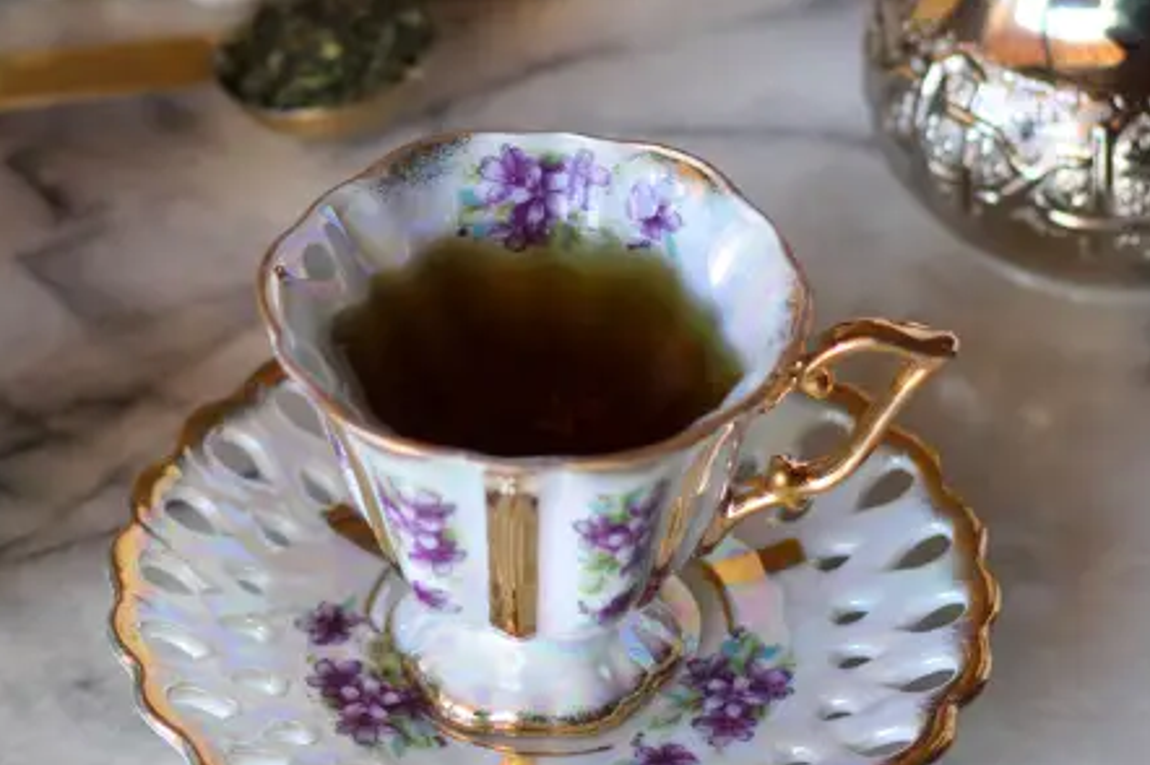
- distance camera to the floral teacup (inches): 23.7
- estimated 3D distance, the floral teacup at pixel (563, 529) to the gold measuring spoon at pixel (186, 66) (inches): 8.3
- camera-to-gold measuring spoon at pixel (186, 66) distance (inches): 31.0
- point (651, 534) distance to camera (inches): 24.0
